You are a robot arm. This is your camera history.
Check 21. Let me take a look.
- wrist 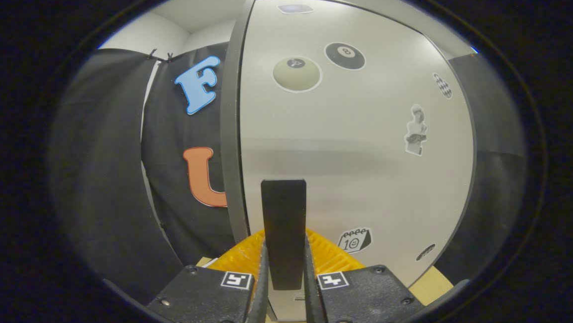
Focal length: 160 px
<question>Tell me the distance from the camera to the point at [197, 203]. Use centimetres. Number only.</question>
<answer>71.7</answer>
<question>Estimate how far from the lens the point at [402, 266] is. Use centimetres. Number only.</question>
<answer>15.9</answer>
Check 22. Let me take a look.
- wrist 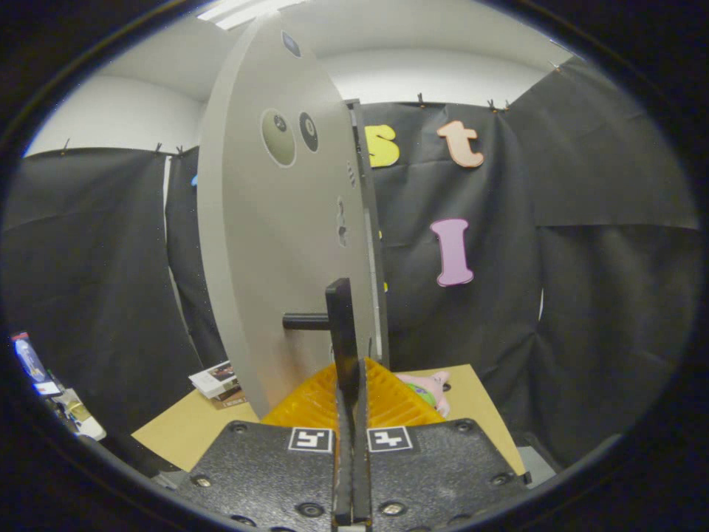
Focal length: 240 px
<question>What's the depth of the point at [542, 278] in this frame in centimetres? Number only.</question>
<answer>85.1</answer>
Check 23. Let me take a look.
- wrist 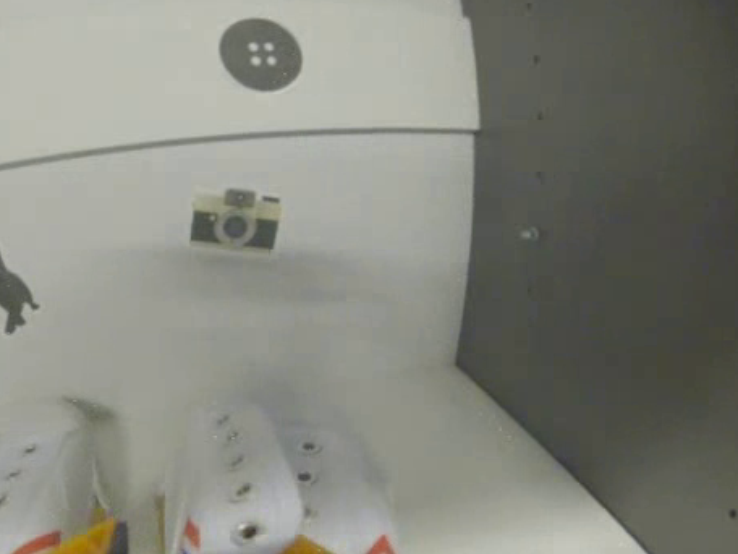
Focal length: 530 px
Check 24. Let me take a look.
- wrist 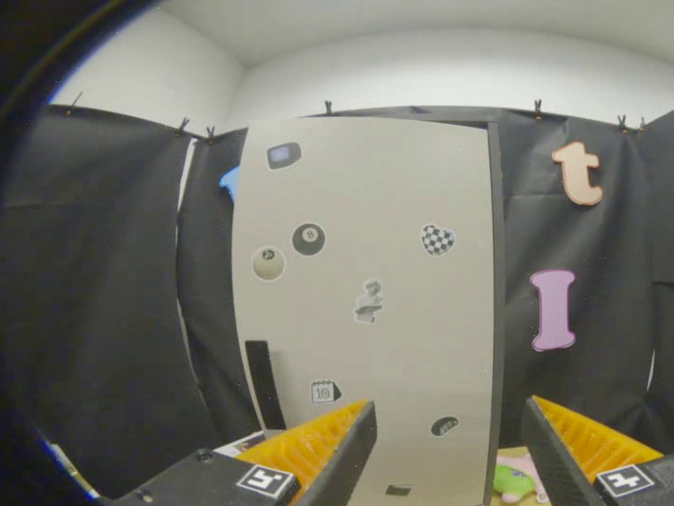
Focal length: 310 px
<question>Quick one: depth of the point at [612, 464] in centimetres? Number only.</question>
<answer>4.6</answer>
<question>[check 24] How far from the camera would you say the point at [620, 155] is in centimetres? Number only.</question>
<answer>79.4</answer>
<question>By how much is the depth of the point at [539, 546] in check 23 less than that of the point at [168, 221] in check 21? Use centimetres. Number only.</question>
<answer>54.6</answer>
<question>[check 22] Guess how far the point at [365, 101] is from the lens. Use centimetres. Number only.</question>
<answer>98.1</answer>
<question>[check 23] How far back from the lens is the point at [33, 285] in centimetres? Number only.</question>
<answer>21.2</answer>
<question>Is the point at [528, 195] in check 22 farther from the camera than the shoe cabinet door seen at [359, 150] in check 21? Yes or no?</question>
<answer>yes</answer>
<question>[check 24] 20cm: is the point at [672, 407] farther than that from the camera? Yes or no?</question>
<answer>yes</answer>
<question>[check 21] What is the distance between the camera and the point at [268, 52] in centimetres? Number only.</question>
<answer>13.8</answer>
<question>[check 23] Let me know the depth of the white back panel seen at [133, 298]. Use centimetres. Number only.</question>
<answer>23.7</answer>
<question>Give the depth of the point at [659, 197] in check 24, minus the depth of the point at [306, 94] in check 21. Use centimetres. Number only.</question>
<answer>47.7</answer>
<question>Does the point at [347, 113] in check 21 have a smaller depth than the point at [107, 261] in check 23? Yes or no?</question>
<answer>yes</answer>
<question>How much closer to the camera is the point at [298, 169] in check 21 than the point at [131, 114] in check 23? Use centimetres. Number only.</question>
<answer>6.2</answer>
